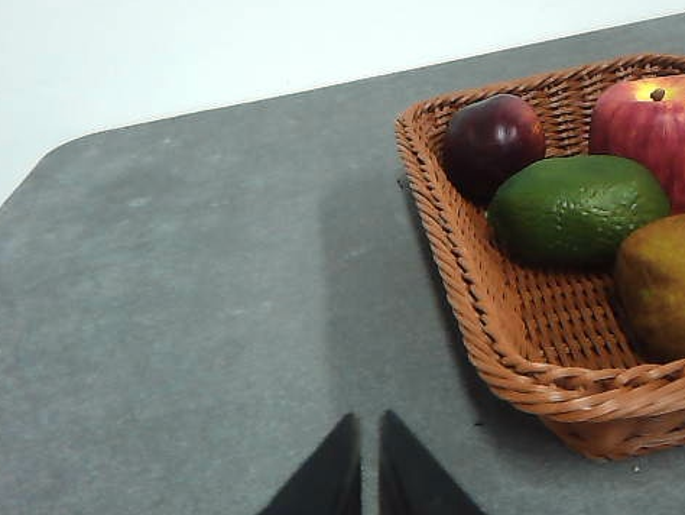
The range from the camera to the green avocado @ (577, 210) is thirty-one centimetres.
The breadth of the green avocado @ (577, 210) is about five centimetres.
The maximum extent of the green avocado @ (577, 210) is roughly nine centimetres.
